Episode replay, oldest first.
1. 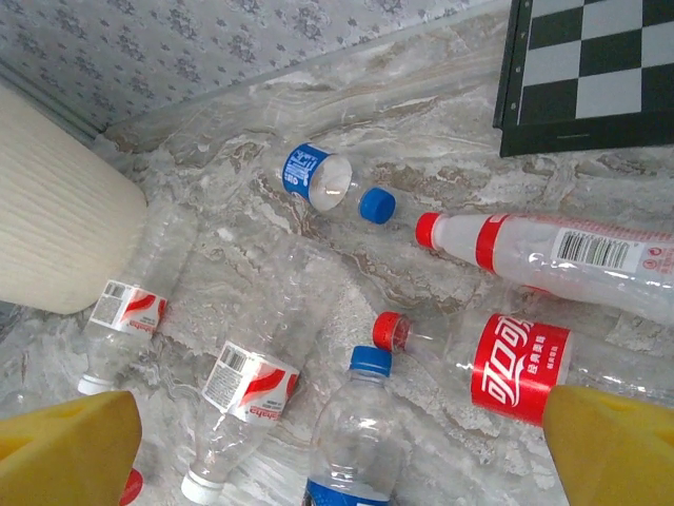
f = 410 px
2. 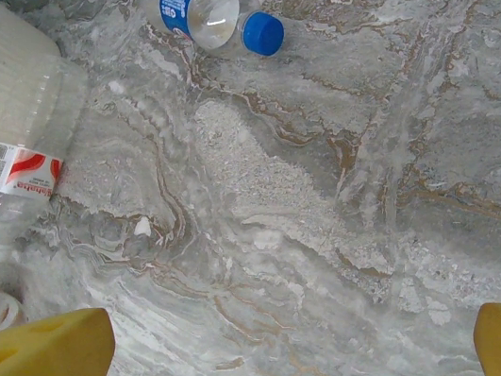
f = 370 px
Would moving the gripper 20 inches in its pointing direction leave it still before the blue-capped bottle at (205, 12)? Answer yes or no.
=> No
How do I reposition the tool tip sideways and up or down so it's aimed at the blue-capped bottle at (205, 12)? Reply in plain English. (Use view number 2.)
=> To line the gripper up with the blue-capped bottle at (205, 12), it should move 2.8 inches left and 2.8 inches up.
